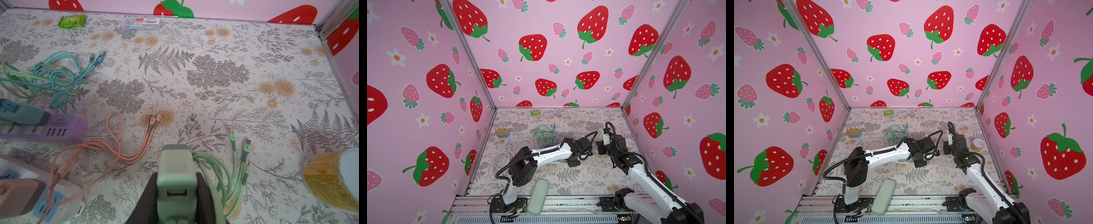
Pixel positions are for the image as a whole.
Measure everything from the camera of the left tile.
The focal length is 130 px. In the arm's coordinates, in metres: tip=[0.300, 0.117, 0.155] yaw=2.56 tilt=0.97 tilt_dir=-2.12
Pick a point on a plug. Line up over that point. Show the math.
Plug: pixel (176, 174)
Where the gripper would land: (176, 180)
Error right in the image ≈ 0.001 m
Error up in the image ≈ 0.003 m
Image right, in the arm's axes = (cos(yaw), sin(yaw)) = (cos(2.56), sin(2.56)) = (-0.836, 0.549)
Image up, in the arm's axes = (-sin(yaw), cos(yaw)) = (-0.549, -0.836)
Move = error right * image right + error up * image up = 0.001 * (-0.836, 0.549) + 0.003 * (-0.549, -0.836) = (-0.002, -0.002) m
New position = tip + move = (0.300, 0.117) + (-0.002, -0.002) = (0.298, 0.115) m
Distance to move = sqrt((-0.002)^2 + (-0.002)^2) = 0.003 m
Lined up before the move (within 0.02 m)? 0.003 < 0.02, so yes
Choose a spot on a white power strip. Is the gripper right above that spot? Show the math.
White power strip: pixel (64, 194)
Where the gripper would land: (176, 180)
Error right in the image ≈ -0.186 m
Error up in the image ≈ -0.016 m
Image right, in the arm's axes = (cos(yaw), sin(yaw)) = (cos(2.56), sin(2.56)) = (-0.836, 0.549)
Image up, in the arm's axes = (-sin(yaw), cos(yaw)) = (-0.549, -0.836)
Move = error right * image right + error up * image up = -0.186 * (-0.836, 0.549) + (-0.016) * (-0.549, -0.836) = (0.164, -0.089) m
New position = tip + move = (0.300, 0.117) + (0.164, -0.089) = (0.464, 0.028) m
Distance to move = sqrt(0.164^2 + (-0.089)^2) = 0.187 m
Lined up (within 0.02 m)? 0.187 >= 0.02, so no
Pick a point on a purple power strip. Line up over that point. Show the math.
Purple power strip: pixel (42, 127)
Where the gripper would land: (176, 180)
Error right in the image ≈ -0.266 m
Error up in the image ≈ 0.088 m
Image right, in the arm's axes = (cos(yaw), sin(yaw)) = (cos(2.56), sin(2.56)) = (-0.836, 0.549)
Image up, in the arm's axes = (-sin(yaw), cos(yaw)) = (-0.549, -0.836)
Move = error right * image right + error up * image up = -0.266 * (-0.836, 0.549) + 0.088 * (-0.549, -0.836) = (0.174, -0.220) m
New position = tip + move = (0.300, 0.117) + (0.174, -0.220) = (0.474, -0.103) m
Distance to move = sqrt(0.174^2 + (-0.220)^2) = 0.280 m
Lined up before the move (within 0.02 m)? 0.280 >= 0.02, so no
